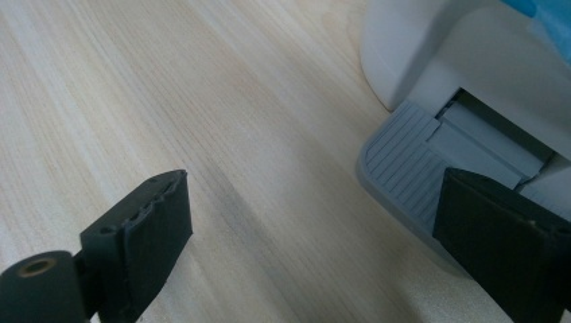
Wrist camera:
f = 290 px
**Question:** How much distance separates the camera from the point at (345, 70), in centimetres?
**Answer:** around 14.8 centimetres

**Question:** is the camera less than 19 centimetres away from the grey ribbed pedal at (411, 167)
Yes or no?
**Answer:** yes

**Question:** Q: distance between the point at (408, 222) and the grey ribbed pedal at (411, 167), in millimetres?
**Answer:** around 21 millimetres

